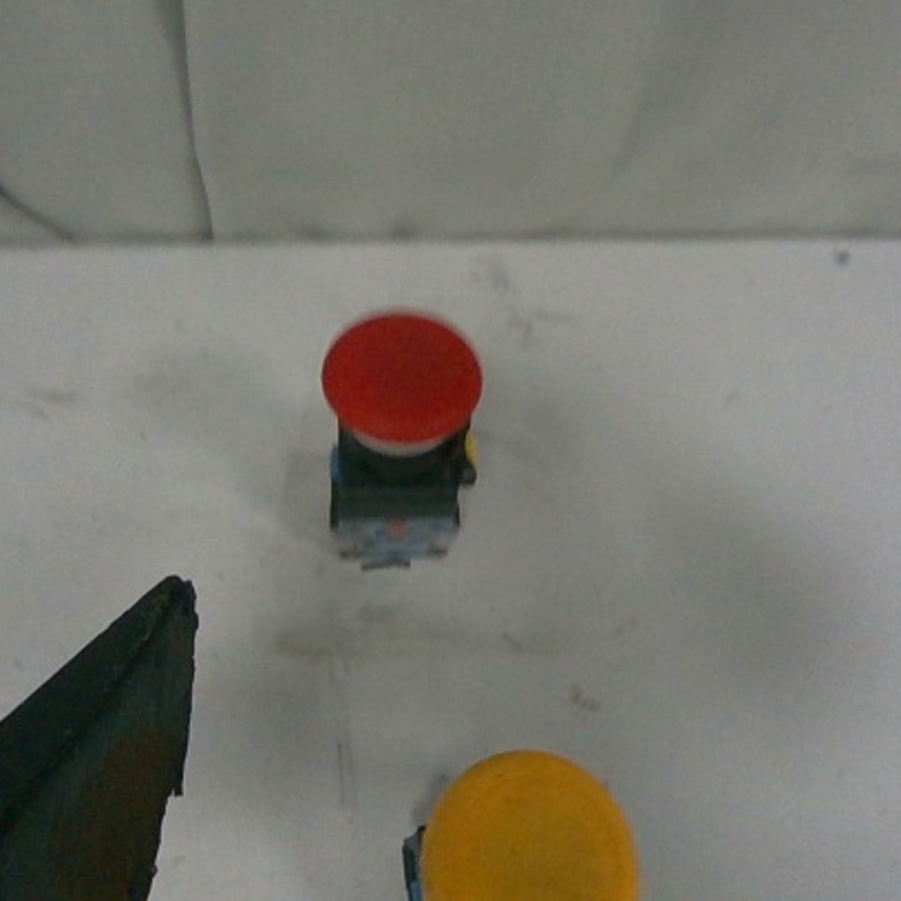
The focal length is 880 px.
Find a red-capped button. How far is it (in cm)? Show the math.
Position in the image: (400, 374)
Opposite edges: (323, 377), (482, 377)
Apparent size = 482 − 323 = 159 px
Actual size ≈ 3.7 cm
Depth = focal length × actual size ÷ apparent size = 880 × 3.7 ÷ 159 = 20.5 cm
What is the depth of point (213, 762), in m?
0.222
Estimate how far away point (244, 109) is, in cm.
25.7
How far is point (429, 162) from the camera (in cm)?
28.9
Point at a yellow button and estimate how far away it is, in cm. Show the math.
Position in the image: (524, 831)
Opposite edges: (427, 827), (628, 827)
Apparent size = 628 − 427 = 201 px
Actual size ≈ 3.5 cm
Depth = focal length × actual size ÷ apparent size = 880 × 3.5 ÷ 201 = 15.3 cm
